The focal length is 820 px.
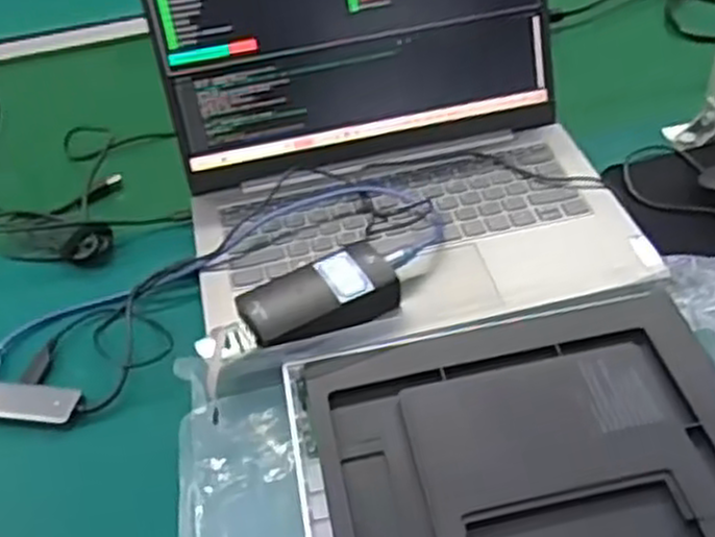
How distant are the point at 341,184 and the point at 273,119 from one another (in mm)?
86

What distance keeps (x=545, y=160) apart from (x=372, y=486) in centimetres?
35.6

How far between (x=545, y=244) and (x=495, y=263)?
0.139 ft

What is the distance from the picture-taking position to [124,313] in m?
0.603

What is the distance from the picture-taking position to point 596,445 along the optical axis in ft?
1.495

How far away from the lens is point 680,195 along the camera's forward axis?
656mm

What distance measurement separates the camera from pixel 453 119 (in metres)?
0.738

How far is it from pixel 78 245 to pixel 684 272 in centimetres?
45.8

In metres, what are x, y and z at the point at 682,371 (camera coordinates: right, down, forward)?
(0.199, 0.064, 0.492)

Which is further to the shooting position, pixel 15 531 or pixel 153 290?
pixel 153 290

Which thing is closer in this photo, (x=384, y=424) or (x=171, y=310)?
(x=384, y=424)

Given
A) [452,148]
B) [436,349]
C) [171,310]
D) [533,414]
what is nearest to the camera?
[533,414]

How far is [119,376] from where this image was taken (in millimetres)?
562

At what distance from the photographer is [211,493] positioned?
0.481 metres

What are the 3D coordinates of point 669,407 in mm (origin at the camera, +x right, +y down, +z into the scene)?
(184, 83, 471)

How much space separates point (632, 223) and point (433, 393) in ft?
0.749

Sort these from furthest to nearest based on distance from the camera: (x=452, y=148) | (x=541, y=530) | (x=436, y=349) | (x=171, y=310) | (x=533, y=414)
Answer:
(x=452, y=148) → (x=171, y=310) → (x=436, y=349) → (x=533, y=414) → (x=541, y=530)

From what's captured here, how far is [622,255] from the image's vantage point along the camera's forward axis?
1.928 feet

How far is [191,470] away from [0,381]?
0.548 ft

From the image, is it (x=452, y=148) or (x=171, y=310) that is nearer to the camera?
(x=171, y=310)

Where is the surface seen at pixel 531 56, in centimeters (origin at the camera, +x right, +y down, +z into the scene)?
(14.9, -17.7, 72.3)

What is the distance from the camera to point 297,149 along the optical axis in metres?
0.716

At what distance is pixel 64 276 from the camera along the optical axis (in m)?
0.649
